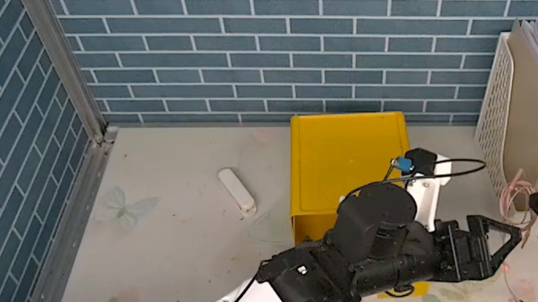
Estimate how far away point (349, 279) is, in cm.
54.4
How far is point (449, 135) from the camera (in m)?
1.218
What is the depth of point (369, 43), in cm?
110.9
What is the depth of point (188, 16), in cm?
106.6
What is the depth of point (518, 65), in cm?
96.4
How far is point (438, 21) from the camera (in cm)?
107.5
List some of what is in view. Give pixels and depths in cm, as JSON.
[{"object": "small white rectangular device", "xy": [241, 195], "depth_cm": 108.3}]
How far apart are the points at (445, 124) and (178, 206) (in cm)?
59.4
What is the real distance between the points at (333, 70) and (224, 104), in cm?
25.5
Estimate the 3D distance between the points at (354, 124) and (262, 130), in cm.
37.2
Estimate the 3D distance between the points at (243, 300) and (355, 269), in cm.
10.4
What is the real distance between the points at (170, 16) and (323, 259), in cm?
69.5
